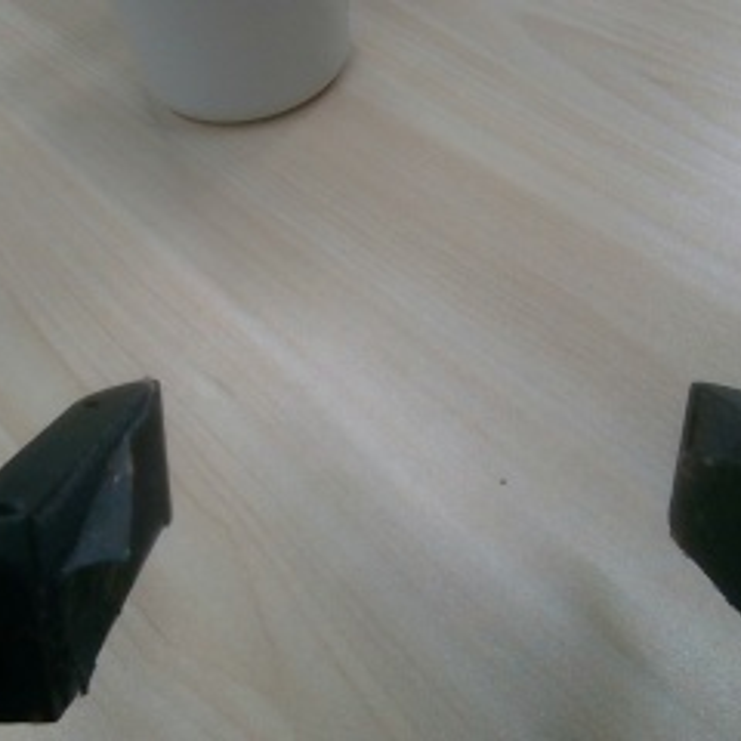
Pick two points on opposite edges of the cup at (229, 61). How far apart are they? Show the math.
Real size ≈ 6.4 cm
Edges: (137, 61), (347, 61)
Size in pixels = 347 − 137 = 210 px
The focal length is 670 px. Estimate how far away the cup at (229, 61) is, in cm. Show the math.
Depth = focal length × real size / size in pixels = 670 × 6.4 / 210 = 20.4 cm
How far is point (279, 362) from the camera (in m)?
0.160
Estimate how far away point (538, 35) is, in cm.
21.5
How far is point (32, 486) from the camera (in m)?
0.069
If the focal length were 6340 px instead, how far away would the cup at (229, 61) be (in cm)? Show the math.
Depth = focal length × real size / size in pixels = 6340 × 6.4 / 210 = 193.2 cm
